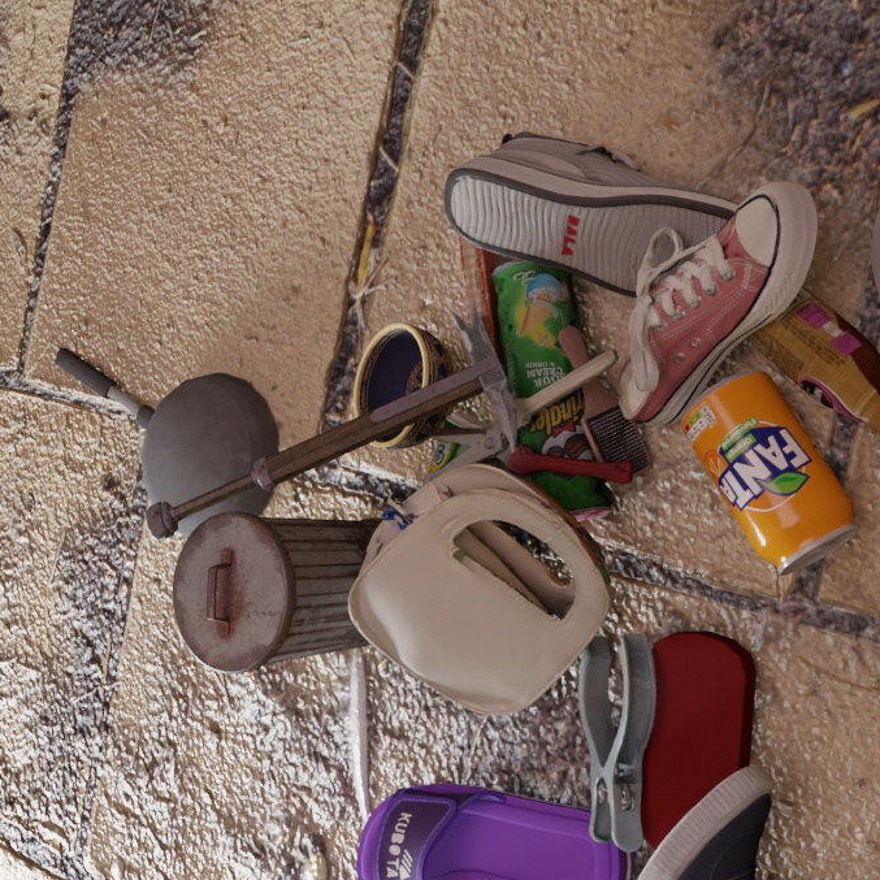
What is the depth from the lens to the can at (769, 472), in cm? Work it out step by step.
Edges: (715, 384), (822, 557)
Actual span across the line of sight ≈ 15.3 cm
Span in the image = √((822 - 715)² + (557 - 384)²) = 203 px
Focal length ≈ 1190 px
Depth = focal length × actual span / span in the image = 1190 × 15.3 / 203 = 89.7 cm
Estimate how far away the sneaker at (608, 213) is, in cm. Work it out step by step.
Edges: (455, 167), (696, 243)
Actual span across the line of sight ≈ 20.7 cm
Span in the image = √((696 - 455)² + (243 - 167)²) = 253 px
Depth = focal length × actual span / span in the image = 1190 × 20.7 / 253 = 97.4 cm
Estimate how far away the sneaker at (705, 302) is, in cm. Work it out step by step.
Edges: (810, 194), (617, 388)
Actual span across the line of sight ≈ 20.5 cm
Span in the image = √((810 - 617)² + (388 - 194)²) = 274 px
Depth = focal length × actual span / span in the image = 1190 × 20.5 / 274 = 89.0 cm
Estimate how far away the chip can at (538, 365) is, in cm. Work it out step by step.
Edges: (528, 261), (577, 519)
Actual span across the line of sight ≈ 22.1 cm
Span in the image = √((577 - 528)² + (519 - 261)²) = 263 px
Depth = focal length × actual span / span in the image = 1190 × 22.1 / 263 = 100.0 cm
